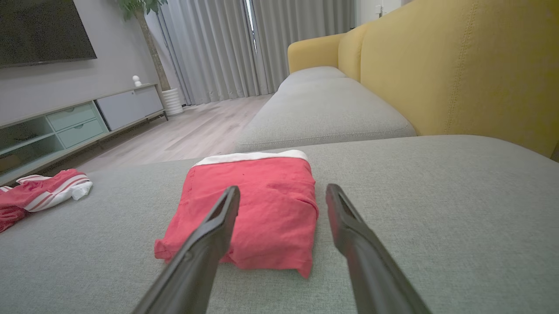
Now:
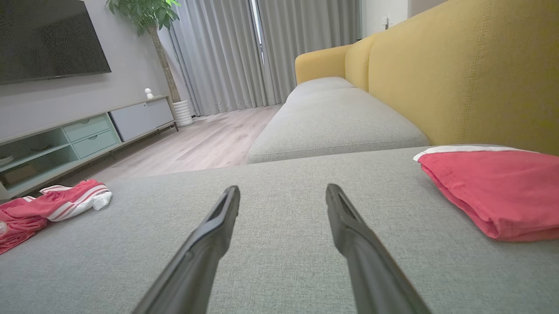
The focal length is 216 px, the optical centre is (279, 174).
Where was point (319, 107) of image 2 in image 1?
[309, 97]
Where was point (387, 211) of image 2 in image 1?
[365, 200]
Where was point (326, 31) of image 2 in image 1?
[319, 18]
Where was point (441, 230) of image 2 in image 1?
[416, 220]
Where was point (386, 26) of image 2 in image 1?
[379, 14]
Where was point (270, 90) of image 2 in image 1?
[263, 79]
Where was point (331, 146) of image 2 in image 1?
[318, 136]
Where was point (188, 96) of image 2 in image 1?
[178, 84]
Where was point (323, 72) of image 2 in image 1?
[316, 61]
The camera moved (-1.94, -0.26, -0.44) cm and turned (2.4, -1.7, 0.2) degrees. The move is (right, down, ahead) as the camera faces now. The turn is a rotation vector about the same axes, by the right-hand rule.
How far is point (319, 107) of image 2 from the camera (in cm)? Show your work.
Match in image 1: (309, 97)
Lens distortion: small
Without the rotation = (309, 97) rotated by (-2.4, 1.7, -0.2) degrees = (315, 107)
Shift in x = 315 - 319 = -4 px, too small to triangulate
Estimated depth ~ 98.0 cm
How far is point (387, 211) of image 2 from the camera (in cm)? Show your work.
Match in image 1: (365, 200)
Lens distortion: small
Without the rotation = (365, 200) rotated by (-2.4, 1.7, -0.2) degrees = (373, 209)
Shift in x = 373 - 387 = -14 px
Pixels from centre = 373 - 279 = 94 px
Depth = (focal length * move right - pixels from centre * move ahead) / shift = (216 * (-1.94) - 94 * (-0.44)) / (-14) = (-419.04 - (-41.36)) / (-14) = -377.68 / (-14) = 27.0 cm
